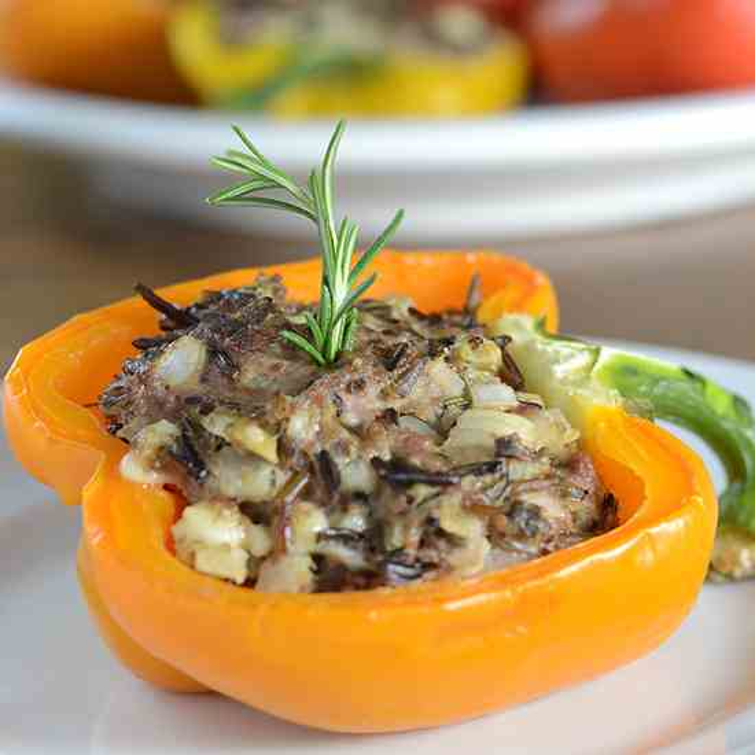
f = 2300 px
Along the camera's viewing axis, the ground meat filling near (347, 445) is 30.5 centimeters out.
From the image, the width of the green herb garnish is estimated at 2.7 centimeters.
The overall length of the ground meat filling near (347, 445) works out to 7.0 centimeters.
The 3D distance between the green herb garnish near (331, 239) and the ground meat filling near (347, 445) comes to 3.5 centimeters.
